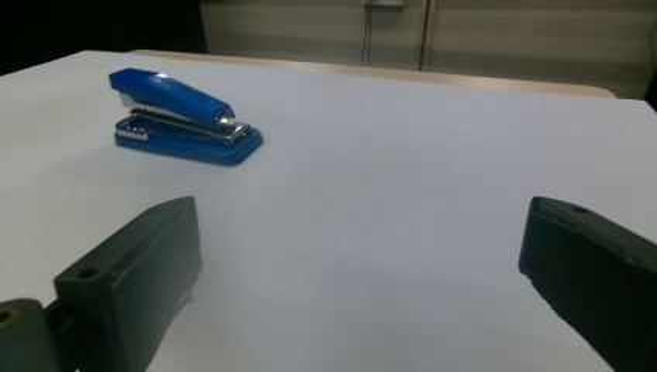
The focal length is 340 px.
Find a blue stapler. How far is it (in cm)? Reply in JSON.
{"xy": [182, 124], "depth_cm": 27.7}
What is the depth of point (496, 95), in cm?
35.1
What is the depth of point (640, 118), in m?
0.297
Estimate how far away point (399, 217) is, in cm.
21.0
